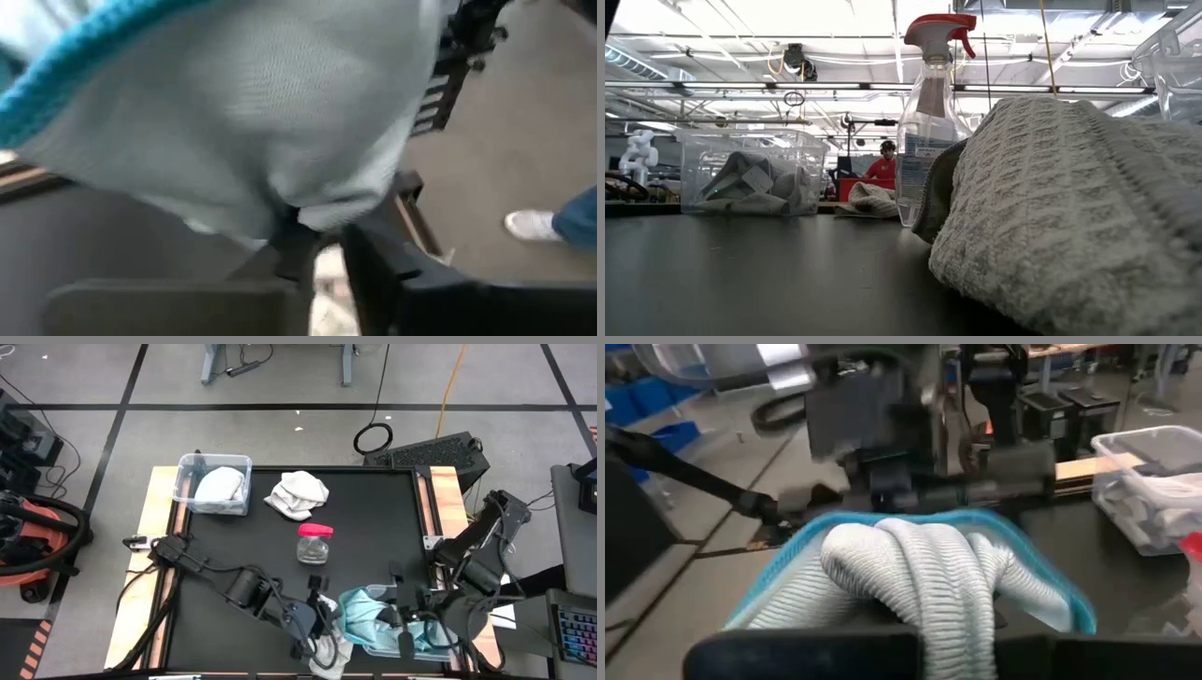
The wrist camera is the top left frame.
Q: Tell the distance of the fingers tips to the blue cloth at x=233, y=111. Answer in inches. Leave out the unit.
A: 2.1
